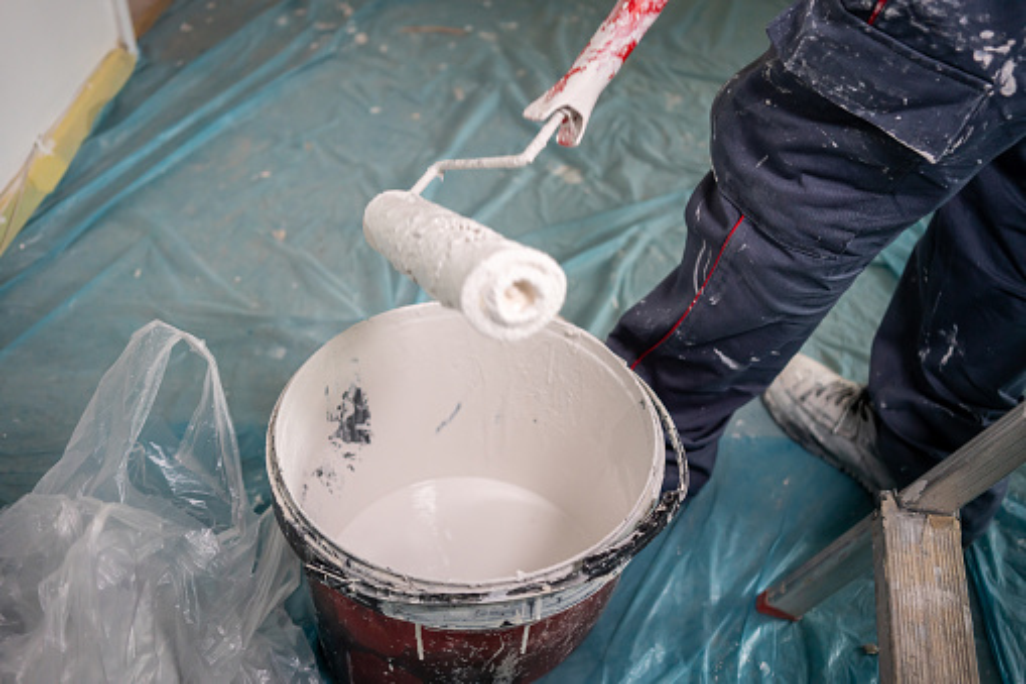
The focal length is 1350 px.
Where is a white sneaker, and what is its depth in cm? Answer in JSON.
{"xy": [829, 420], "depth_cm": 149.4}
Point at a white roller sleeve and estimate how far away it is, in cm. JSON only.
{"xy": [466, 265], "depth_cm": 93.9}
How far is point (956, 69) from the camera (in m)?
1.043
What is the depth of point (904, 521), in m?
1.175
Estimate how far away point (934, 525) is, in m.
1.170
